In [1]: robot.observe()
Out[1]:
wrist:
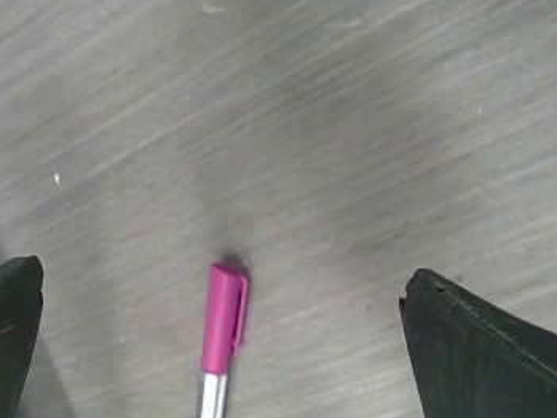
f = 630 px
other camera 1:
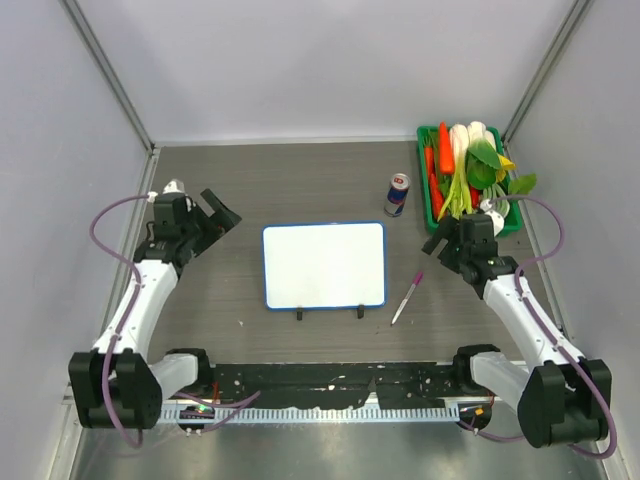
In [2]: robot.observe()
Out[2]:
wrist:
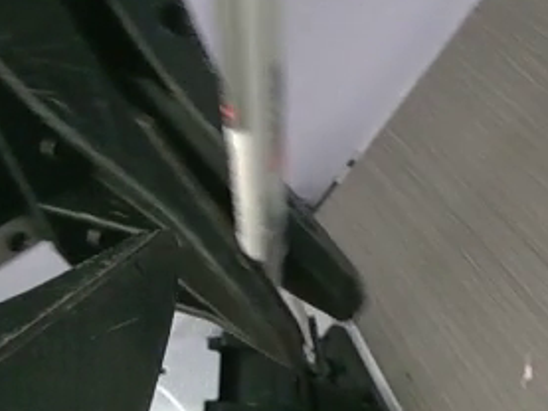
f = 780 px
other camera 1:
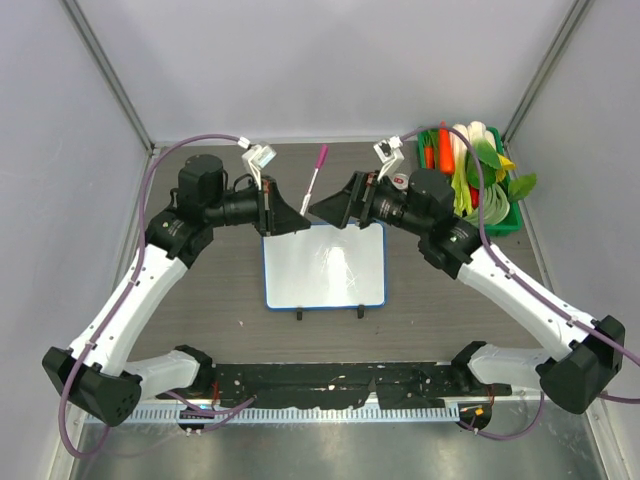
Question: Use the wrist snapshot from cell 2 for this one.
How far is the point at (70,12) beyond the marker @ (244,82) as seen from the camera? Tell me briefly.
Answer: The point at (70,12) is 5.5cm farther back.

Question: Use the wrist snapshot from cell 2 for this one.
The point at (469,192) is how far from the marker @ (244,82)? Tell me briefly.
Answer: Roughly 51.3cm.

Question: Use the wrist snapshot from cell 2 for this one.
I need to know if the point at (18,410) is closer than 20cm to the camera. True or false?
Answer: true

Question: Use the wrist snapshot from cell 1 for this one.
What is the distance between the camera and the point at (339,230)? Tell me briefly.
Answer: About 23.0cm.

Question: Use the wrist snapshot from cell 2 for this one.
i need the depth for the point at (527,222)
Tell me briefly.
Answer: About 55.8cm from the camera.

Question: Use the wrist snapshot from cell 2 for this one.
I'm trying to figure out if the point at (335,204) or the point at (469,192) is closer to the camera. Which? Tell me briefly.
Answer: The point at (469,192) is nearer the lens.

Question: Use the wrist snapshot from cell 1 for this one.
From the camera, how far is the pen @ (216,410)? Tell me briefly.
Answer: I'd say 25.2cm.

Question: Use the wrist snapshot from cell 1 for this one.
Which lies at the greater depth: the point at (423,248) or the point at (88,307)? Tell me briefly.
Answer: Looks like the point at (88,307).

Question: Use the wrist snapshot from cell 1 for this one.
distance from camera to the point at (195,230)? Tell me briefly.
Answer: Its depth is about 24.4cm.

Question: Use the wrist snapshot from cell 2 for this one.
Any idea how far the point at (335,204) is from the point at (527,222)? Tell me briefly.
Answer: About 24.5cm apart.

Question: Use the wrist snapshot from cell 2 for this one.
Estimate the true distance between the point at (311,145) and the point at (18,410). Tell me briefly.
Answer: About 73.4cm.

